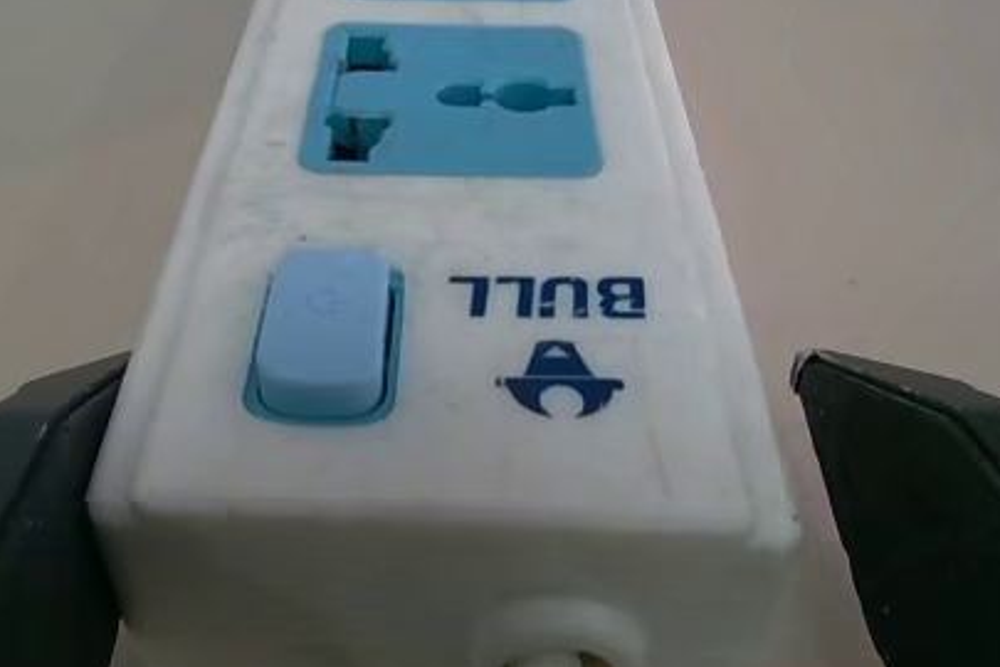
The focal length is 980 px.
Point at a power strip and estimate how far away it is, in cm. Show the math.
Position in the image: (448, 253)
Edge pixels: (131, 363), (713, 205)
Size in the image = sqrt((713 - 131)^2 + (363 - 205)^2) = 603 px
Real size: about 5.7 cm
Distance from the camera = focal length * real size / size in the image = 980 * 5.7 / 603 = 9.3 cm
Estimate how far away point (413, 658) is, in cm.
8.3
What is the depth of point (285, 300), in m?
0.082
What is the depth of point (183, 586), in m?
0.078
